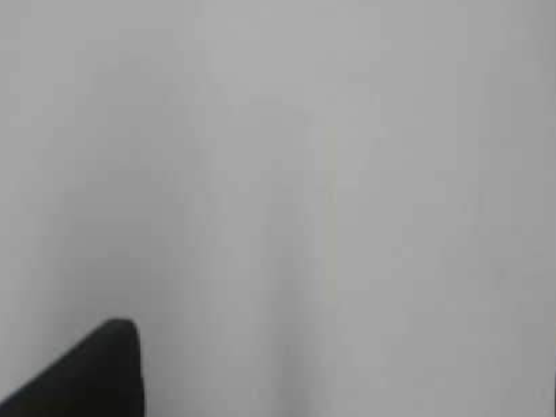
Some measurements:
What distance separates the spot at pixel [357, 203] from the camera? (in centimeters)
42.2 cm

What is the depth value of the spot at pixel [540, 252]? (in centimeters)
40.5 cm

What depth would a depth sensor at the camera report for the spot at pixel [405, 177]? (in centimeters)
43.0 cm

Distance between the spot at pixel [357, 203] and the spot at pixel [397, 132] please
(in centimeters)
6.2 cm

